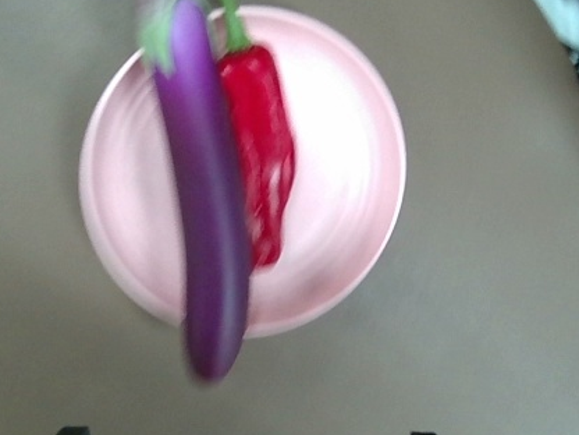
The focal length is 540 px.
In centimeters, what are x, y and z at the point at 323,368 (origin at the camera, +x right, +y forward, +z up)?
(2.6, 41.2, -11.7)

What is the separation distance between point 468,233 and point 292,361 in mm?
165

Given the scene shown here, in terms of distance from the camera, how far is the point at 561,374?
47.2cm

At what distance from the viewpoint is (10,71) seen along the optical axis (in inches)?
12.30

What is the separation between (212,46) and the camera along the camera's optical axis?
28.5 cm

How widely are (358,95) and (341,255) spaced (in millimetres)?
105

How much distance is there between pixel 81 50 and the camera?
1.048ft

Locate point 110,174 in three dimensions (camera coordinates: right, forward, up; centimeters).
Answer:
(-10.7, 32.4, 2.5)

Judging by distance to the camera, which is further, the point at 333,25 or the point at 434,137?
the point at 434,137

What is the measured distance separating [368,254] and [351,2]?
0.529ft

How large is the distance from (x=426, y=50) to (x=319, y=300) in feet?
0.596

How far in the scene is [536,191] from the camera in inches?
16.40

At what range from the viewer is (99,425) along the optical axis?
1.241 feet

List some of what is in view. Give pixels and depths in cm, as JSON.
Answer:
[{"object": "purple eggplant", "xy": [203, 197], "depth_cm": 29.9}, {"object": "pink plate", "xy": [350, 197], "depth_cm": 36.9}, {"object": "red chili pepper", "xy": [259, 149], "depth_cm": 31.6}]

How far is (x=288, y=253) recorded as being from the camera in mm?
366

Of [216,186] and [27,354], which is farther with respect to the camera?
[27,354]

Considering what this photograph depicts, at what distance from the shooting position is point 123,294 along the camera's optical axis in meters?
0.360

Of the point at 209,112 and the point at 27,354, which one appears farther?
the point at 27,354
